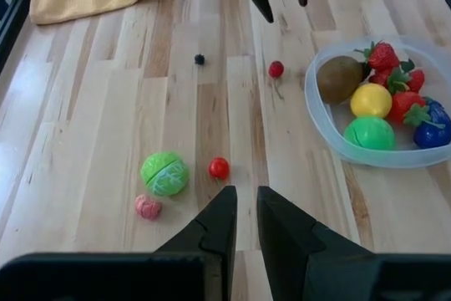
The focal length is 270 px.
What depth does the camera see the red tomato at? Reply in plain English. Answer: Its depth is about 30.1 centimetres.
how far is the green cabbage off the gripper centerline, left or right? Reply in plain English. Answer: Roughly 7.6 centimetres left.
Tell the distance of the fingers tips to the tiny dark bead. Reply in plain English. Answer: approx 32.7 centimetres
Relative to my fingertips, how far to the side is the red tomato? Reply in plain English. Answer: 2.0 centimetres left, more or less.
